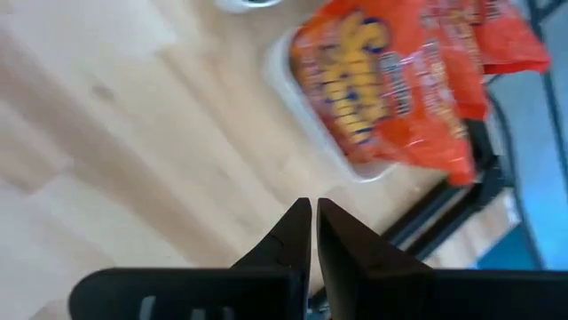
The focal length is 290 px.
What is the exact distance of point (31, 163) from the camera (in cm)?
22.0

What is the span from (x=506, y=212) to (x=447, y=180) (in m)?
0.16

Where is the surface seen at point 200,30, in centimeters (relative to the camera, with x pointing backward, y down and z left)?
(-23.3, -10.6, 7.3)

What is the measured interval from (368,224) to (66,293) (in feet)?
1.06

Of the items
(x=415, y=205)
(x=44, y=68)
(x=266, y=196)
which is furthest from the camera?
(x=415, y=205)

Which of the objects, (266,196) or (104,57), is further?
(266,196)

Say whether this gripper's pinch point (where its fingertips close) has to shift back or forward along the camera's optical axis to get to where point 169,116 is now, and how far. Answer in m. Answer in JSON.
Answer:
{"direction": "forward", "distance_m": 0.136}

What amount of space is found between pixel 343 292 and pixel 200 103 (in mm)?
219

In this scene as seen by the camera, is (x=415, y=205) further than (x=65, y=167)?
Yes

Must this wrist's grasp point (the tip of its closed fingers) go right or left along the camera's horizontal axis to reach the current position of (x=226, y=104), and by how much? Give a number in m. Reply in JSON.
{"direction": "left", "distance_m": 0.067}

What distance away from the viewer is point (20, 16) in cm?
19.3

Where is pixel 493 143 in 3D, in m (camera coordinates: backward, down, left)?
(-0.389, -0.023, -0.275)

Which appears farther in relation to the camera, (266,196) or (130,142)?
(266,196)

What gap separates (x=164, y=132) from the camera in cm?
24.7

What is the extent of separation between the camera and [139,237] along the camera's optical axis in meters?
0.27

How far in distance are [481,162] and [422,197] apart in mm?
94

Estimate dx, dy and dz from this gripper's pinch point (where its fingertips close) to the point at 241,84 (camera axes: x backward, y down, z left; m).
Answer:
(-0.149, -0.087, 0.054)

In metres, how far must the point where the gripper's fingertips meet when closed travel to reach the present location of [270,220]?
0.21

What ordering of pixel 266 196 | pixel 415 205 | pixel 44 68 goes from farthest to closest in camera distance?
pixel 415 205, pixel 266 196, pixel 44 68

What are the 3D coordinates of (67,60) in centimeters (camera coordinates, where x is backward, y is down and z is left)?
(-20.9, -7.3, 16.3)

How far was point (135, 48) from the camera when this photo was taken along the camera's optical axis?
0.727 feet

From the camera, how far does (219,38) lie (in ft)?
0.79

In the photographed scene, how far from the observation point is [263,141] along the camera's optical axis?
0.924 feet

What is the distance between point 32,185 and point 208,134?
141 mm

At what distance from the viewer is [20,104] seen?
0.21 metres

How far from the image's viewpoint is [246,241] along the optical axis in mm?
309

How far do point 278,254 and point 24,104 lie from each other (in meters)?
0.25
